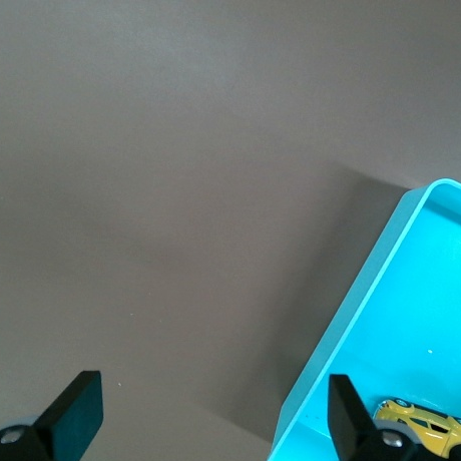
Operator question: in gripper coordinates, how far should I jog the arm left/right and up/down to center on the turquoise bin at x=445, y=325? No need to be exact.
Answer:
0.23 m right, then 0.06 m down
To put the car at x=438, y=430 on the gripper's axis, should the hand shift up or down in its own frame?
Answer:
down
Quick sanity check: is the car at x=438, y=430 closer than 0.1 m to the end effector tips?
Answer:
no
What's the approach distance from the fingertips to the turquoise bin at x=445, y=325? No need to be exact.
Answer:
roughly 0.24 m
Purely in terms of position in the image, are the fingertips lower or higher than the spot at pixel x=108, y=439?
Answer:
higher
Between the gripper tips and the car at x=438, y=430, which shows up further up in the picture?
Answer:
the gripper tips
